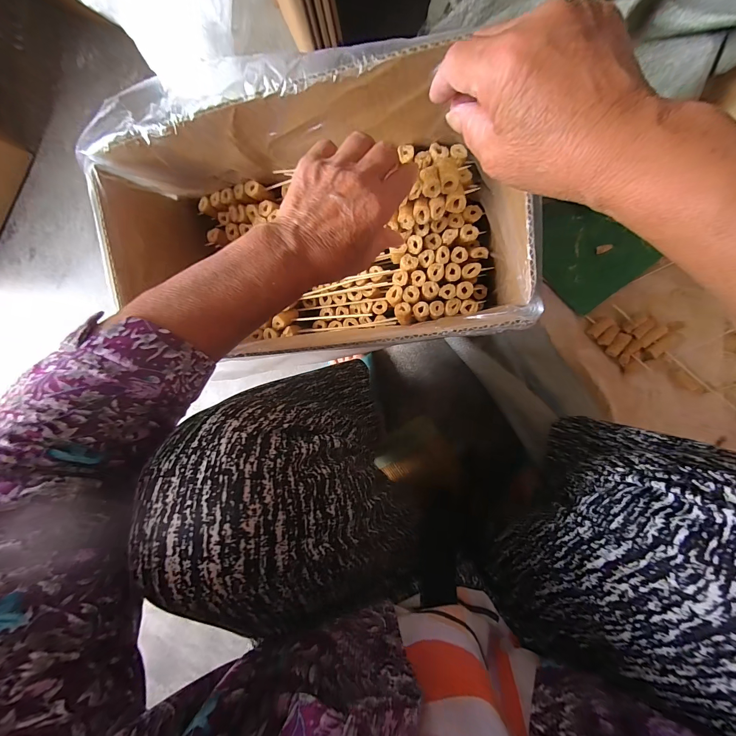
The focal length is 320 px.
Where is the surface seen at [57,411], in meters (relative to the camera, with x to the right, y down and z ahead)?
(-0.167, 0.023, 0.172)

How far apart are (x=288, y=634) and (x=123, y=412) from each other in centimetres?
17.9

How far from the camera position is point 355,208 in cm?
24.1

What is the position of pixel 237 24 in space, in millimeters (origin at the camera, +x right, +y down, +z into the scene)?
(-139, -365, 339)

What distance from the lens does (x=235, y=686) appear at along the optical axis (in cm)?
17.0

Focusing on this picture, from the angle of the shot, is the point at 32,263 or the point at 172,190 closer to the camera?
the point at 172,190

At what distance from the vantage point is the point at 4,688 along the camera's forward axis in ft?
0.386

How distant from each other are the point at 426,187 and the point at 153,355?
11.38 inches

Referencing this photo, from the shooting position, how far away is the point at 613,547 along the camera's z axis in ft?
0.657

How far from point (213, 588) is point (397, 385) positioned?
1.548ft

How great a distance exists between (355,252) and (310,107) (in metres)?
0.142

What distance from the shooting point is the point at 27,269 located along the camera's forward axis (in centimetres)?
77.6

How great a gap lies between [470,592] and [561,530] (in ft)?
0.333

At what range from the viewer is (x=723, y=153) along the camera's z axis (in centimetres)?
13.4

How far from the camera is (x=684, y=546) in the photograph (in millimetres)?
169

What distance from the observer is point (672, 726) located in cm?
16.1

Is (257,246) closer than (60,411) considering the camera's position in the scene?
No

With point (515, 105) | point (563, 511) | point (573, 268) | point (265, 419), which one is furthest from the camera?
point (573, 268)

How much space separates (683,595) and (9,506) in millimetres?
334

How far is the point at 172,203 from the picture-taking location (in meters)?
0.389

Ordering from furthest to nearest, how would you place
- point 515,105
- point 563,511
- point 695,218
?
1. point 563,511
2. point 515,105
3. point 695,218

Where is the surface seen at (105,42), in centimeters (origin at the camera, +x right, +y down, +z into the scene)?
(-53.0, -65.8, 64.4)

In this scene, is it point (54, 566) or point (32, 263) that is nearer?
point (54, 566)
